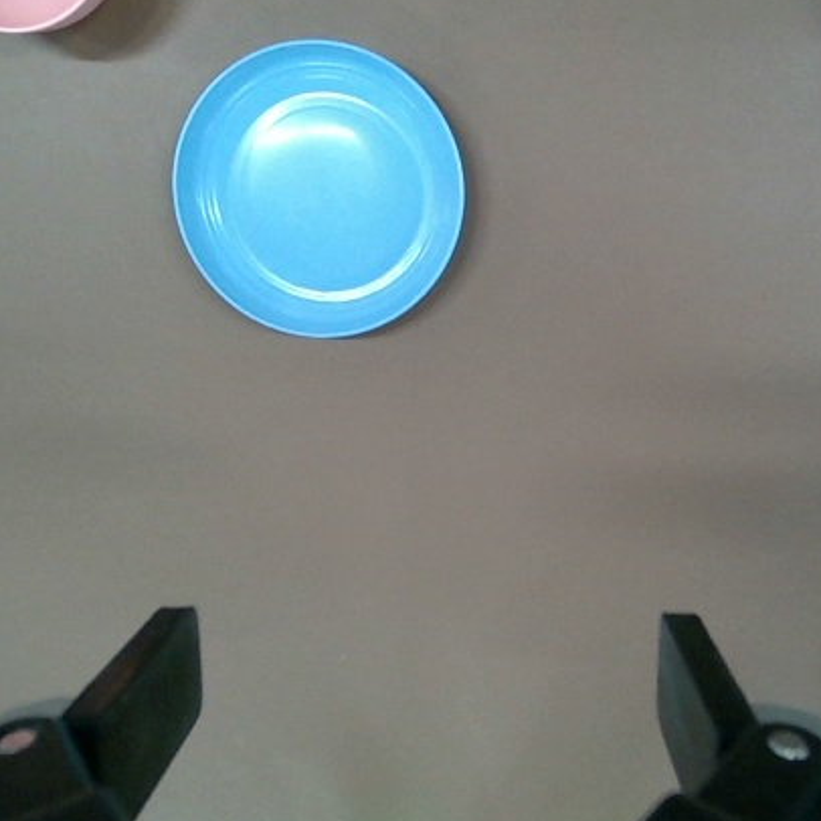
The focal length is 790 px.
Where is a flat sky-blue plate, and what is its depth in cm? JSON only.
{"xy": [318, 191], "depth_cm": 54.6}
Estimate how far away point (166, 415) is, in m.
0.585
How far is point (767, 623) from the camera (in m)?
0.604
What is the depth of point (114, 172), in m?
0.551
